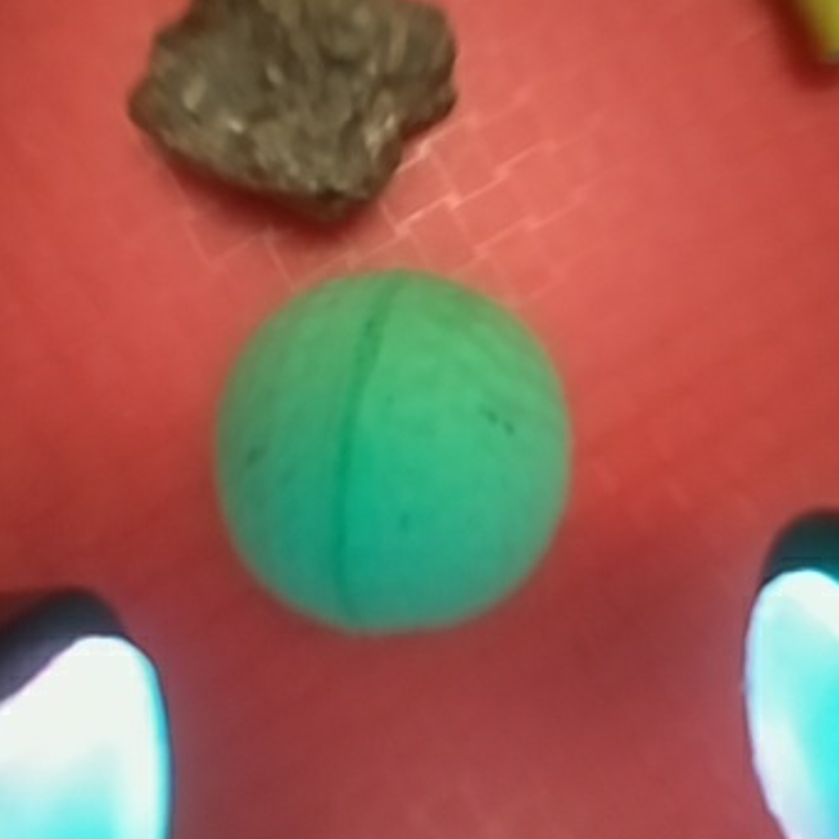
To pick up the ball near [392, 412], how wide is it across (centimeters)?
3.6 centimeters or so.

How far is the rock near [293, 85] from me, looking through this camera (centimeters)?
Around 8.6 centimeters.

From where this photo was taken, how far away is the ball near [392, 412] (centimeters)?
The ball near [392, 412] sits about 7.6 centimeters away.

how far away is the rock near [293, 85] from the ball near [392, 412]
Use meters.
About 0.037 meters.

